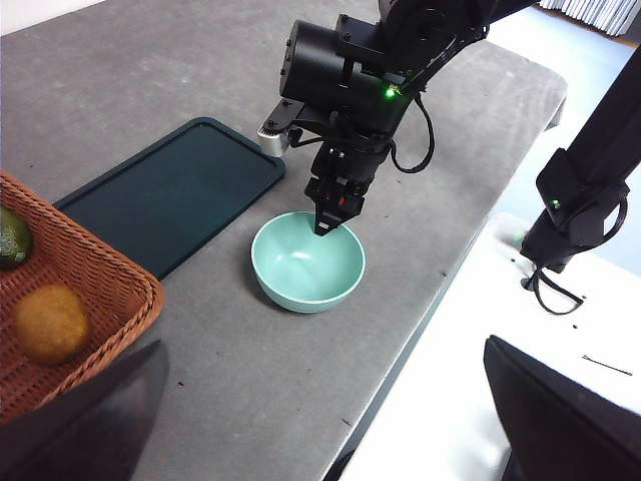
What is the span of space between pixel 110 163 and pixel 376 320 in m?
0.39

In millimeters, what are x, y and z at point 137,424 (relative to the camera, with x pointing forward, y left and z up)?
(106, 44, -42)

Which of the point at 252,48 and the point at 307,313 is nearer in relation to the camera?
the point at 307,313

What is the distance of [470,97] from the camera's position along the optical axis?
816 mm

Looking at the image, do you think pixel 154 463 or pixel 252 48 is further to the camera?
pixel 252 48

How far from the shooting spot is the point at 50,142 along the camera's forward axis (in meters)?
0.60

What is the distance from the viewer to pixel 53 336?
387mm

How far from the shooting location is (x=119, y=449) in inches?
3.91

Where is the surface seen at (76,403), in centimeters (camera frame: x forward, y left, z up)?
(8.9, 4.9, -3.1)

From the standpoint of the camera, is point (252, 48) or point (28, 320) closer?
point (28, 320)

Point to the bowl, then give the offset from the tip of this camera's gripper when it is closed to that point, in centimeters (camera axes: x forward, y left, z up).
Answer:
(309, 263), offset (40.0, 2.2, 0.4)

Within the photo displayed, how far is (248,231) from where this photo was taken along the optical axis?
21.70 inches

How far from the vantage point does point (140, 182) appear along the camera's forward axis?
57.1cm

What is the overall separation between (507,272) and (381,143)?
264 mm

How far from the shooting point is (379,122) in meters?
0.39

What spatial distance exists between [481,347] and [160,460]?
33.5 centimetres

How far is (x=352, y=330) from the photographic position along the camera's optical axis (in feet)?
1.60

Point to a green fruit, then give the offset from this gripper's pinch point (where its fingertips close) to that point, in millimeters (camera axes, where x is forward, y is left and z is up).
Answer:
[11, 238], offset (314, 304, 32)

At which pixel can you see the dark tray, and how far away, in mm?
(165, 189), 570 mm

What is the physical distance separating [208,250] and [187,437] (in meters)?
0.21
